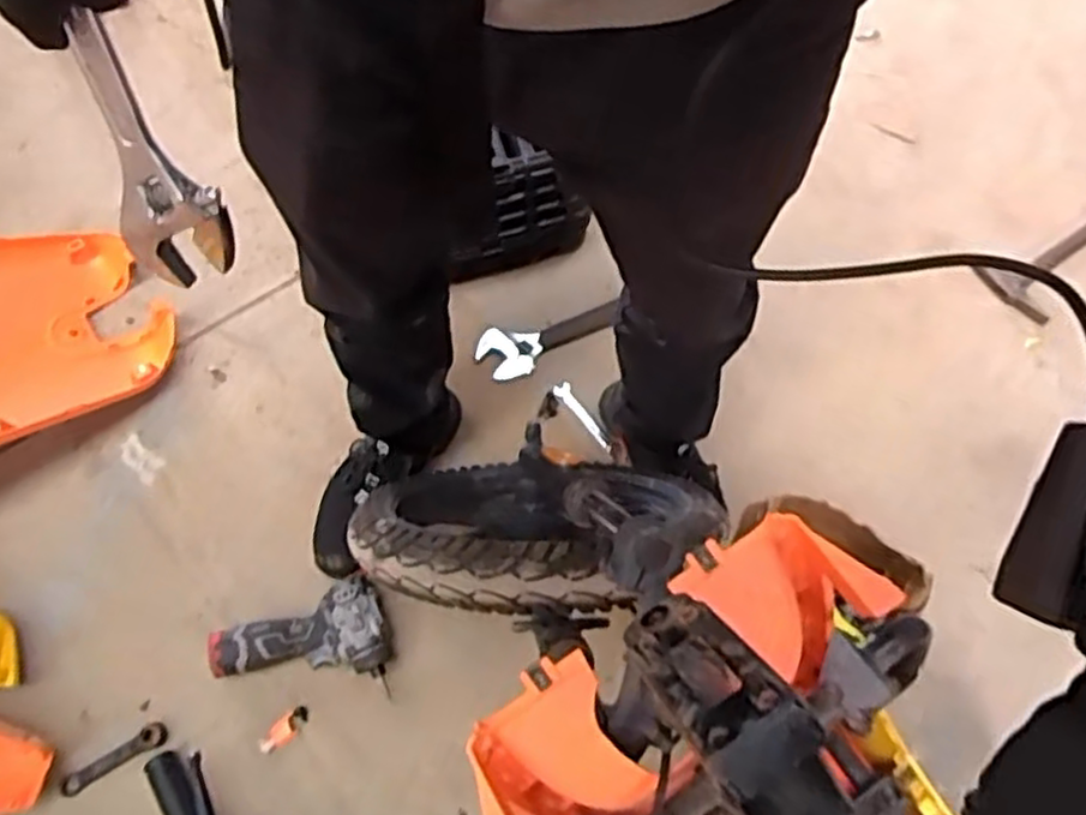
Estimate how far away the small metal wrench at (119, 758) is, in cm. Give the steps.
Opposite edges: (58, 790), (167, 727)
True span across the line of sight ~ 14.3 cm
Span in pixels = sqrt((167 - 58)**2 + (790 - 727)**2) = 126 px
Focal length ~ 840 px
Distance = focal length * true span / span in pixels = 840 * 14.3 / 126 = 95.3 cm
